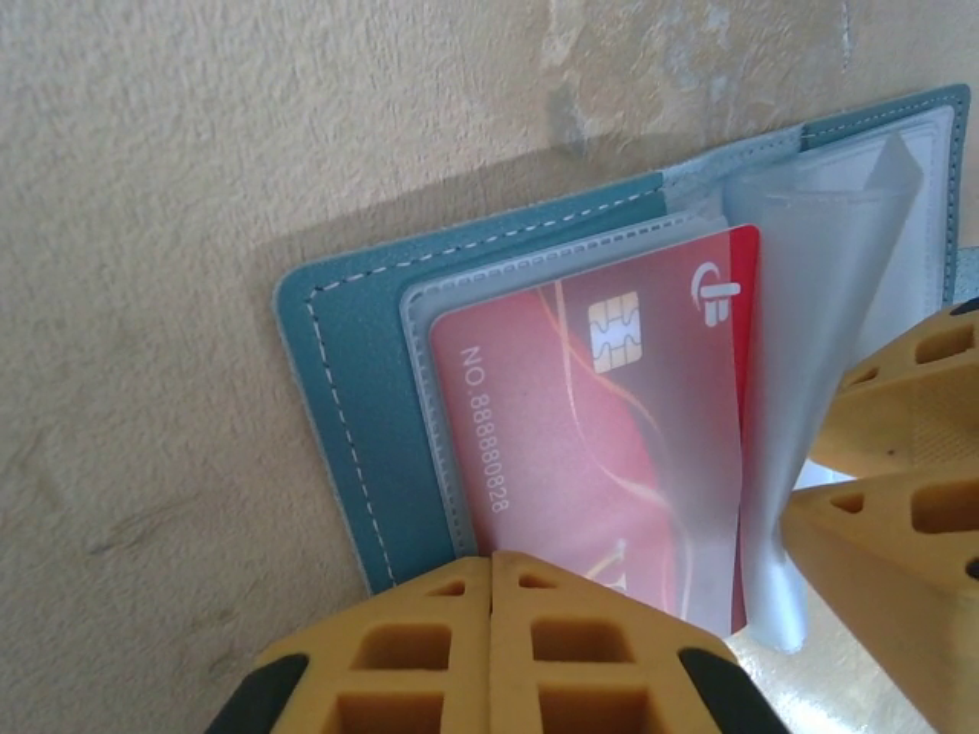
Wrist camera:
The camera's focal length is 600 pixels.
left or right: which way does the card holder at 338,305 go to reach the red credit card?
right
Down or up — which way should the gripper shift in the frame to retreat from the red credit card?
down
